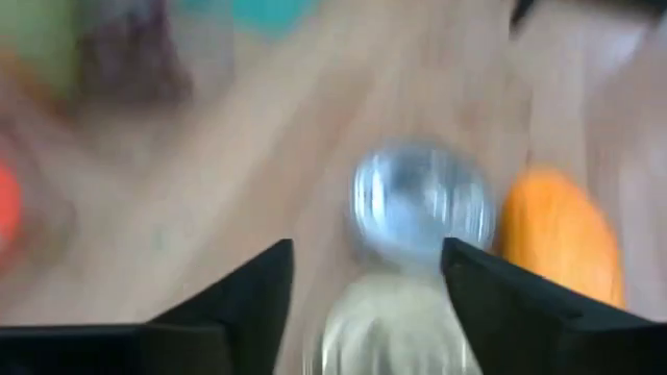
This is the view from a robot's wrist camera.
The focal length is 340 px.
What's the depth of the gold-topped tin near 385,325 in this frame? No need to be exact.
About 19 cm from the camera.

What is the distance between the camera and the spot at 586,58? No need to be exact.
Approximately 36 cm.

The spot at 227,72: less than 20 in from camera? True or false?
true

